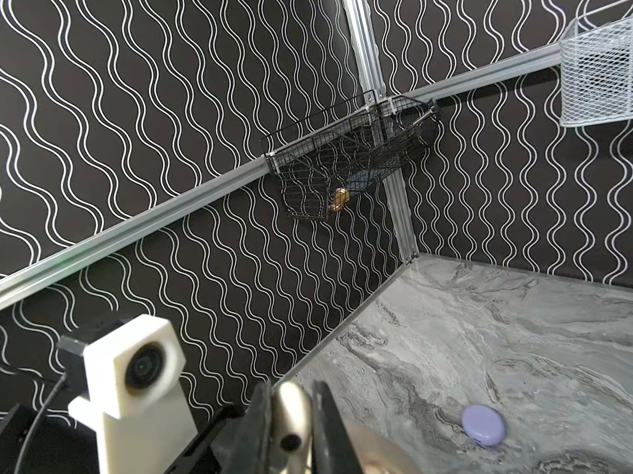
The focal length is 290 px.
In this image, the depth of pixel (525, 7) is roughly 0.509m.
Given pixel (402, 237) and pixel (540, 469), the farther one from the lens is pixel (402, 237).
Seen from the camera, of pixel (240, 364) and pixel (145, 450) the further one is pixel (240, 364).
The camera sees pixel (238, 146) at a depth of 0.532m.
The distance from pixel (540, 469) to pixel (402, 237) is 0.572m.
